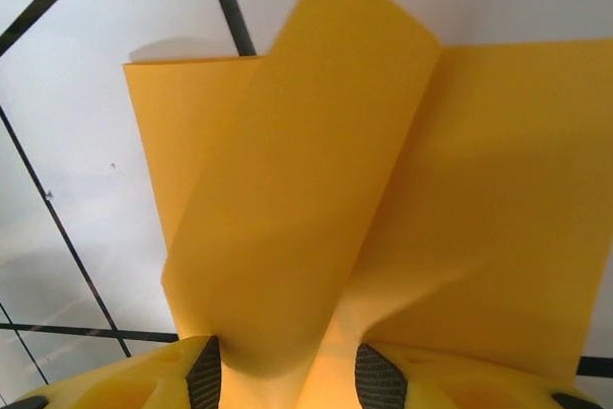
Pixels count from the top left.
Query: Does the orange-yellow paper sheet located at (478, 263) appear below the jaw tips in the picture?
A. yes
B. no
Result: B
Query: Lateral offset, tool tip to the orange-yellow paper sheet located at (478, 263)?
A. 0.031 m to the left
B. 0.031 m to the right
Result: B
